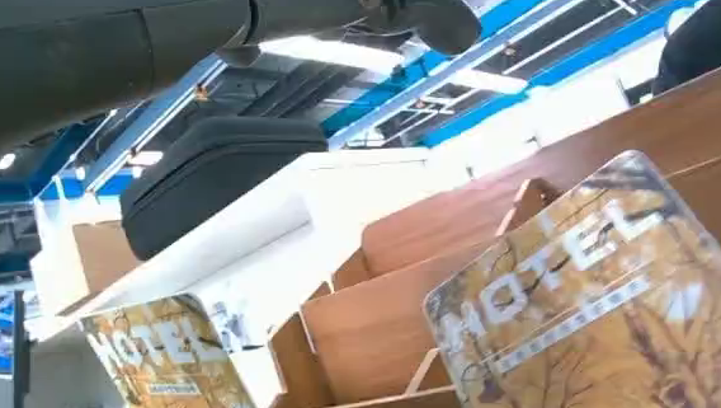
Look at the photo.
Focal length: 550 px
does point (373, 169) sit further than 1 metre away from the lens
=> no
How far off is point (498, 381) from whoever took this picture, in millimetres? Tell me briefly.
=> Point (498, 381) lies at roughly 100 millimetres from the camera.
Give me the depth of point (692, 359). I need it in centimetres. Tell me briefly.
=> The distance from the camera to point (692, 359) is 8.2 centimetres.
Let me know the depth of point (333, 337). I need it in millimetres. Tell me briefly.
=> In camera coordinates, point (333, 337) has a depth of 221 millimetres.
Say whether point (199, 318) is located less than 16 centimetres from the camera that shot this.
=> yes
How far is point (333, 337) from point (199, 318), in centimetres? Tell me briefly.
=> The distance separating point (333, 337) and point (199, 318) is roughly 12.4 centimetres.
